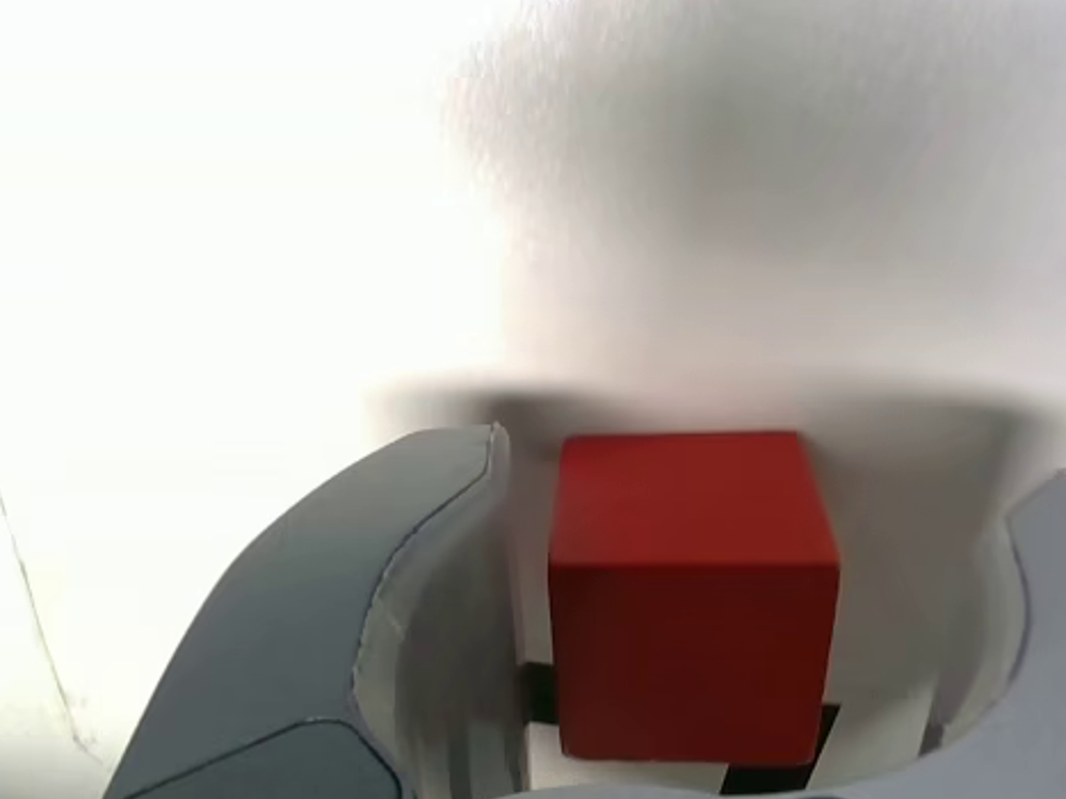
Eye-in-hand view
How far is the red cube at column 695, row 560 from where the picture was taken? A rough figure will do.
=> approximately 5 inches
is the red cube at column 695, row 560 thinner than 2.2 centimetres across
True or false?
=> false
